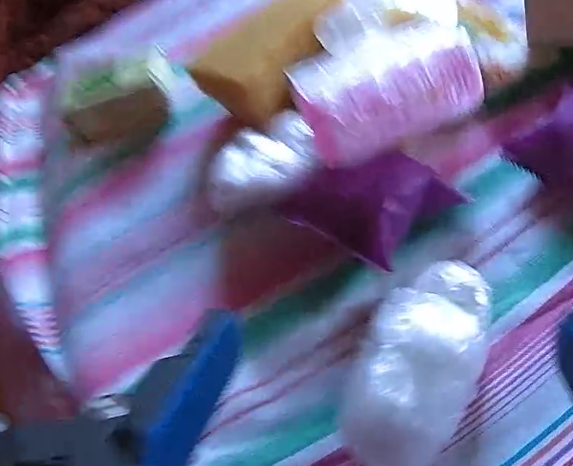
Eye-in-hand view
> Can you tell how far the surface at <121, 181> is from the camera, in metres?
0.255 metres
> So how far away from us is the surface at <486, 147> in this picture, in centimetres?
20.1 centimetres
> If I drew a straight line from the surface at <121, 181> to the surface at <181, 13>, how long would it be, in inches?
6.2 inches
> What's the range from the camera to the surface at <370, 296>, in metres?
0.184 metres
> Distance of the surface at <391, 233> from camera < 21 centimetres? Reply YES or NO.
YES
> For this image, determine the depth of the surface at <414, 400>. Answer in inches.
5.1 inches
